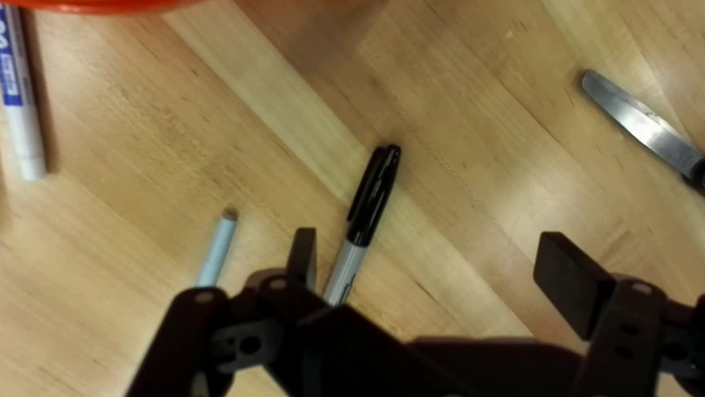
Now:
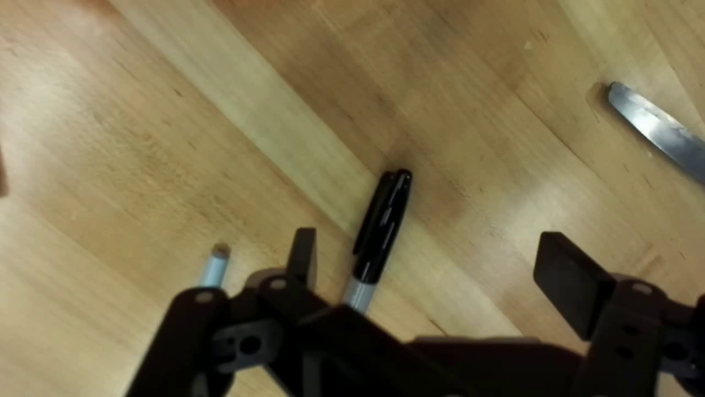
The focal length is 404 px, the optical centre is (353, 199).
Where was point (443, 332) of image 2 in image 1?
[427, 294]
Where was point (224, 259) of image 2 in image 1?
[233, 221]
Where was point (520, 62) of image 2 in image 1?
[502, 50]
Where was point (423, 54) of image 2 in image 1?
[414, 41]
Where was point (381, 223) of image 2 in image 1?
[372, 193]
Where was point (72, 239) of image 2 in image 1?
[101, 200]
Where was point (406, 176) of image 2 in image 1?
[395, 152]
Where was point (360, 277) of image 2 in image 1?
[353, 240]
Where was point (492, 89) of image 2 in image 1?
[475, 74]
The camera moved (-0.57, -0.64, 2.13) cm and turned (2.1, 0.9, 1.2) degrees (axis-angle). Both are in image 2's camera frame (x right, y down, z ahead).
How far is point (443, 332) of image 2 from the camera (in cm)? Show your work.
Match in image 1: (427, 294)
Lens distortion: small
Corrected for the turn = (427, 294) rotated by (-2.1, -0.9, -1.2) degrees = (423, 308)
Parallax in y = 308 − 332 = -24 px
Pixels from centre = 308 − 199 = 109 px
Depth = (focal length × move down − pixels from centre × move ahead) / parallax = (404 × (-0.64) − 109 × 2.13) / (-24) = (-258.56 − 232.17) / (-24) = -490.73 / (-24) = 20.4 cm
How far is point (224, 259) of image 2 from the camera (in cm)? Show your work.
Match in image 1: (233, 221)
Lens distortion: small
Corrected for the turn = (233, 221) rotated by (-2.1, -0.9, -1.2) degrees = (226, 239)
Parallax in y = 239 − 259 = -20 px
Pixels from centre = 239 − 199 = 40 px
Depth = (focal length × move down − pixels from centre × move ahead) / parallax = (404 × (-0.64) − 40 × 2.13) / (-20) = (-258.56 − 85.2) / (-20) = -343.76 / (-20) = 17.2 cm
